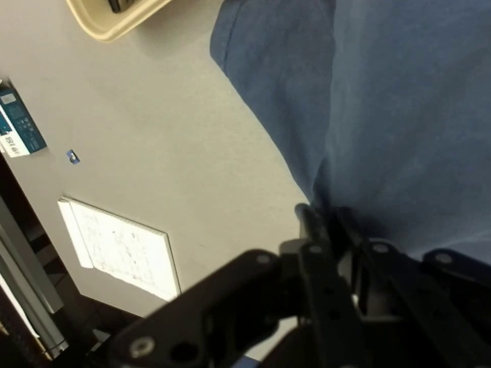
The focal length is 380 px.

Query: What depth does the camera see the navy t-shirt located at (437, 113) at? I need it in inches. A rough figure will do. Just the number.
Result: 6
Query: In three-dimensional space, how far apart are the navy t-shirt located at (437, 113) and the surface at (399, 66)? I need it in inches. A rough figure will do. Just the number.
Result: 1
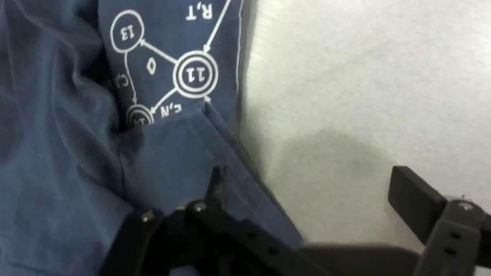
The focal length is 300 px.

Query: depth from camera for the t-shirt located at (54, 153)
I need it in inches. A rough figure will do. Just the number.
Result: 9
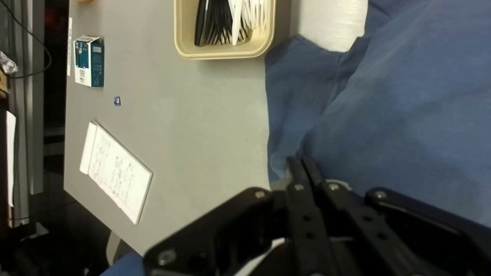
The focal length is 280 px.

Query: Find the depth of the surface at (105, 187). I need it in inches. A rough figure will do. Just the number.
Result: 25
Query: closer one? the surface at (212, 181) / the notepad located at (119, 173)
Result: surface at (212, 181)
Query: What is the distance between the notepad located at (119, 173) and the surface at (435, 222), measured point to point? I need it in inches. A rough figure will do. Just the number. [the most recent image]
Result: 24
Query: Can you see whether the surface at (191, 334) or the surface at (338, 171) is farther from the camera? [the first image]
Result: surface at (338, 171)
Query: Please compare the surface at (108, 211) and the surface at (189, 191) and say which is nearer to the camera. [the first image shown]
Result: surface at (189, 191)
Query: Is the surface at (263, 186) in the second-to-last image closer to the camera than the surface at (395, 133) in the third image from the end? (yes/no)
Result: No
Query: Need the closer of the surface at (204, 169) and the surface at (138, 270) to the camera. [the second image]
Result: surface at (138, 270)
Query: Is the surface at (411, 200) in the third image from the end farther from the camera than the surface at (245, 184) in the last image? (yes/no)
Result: No
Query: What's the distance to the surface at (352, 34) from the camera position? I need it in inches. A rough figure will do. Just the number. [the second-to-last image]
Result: 7
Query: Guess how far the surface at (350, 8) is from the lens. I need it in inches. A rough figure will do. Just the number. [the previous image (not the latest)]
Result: 7
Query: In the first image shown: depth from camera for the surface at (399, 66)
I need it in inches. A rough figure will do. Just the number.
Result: 6
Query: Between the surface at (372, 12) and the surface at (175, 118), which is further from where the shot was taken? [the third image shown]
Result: surface at (175, 118)
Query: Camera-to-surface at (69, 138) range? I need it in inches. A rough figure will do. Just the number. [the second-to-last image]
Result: 8
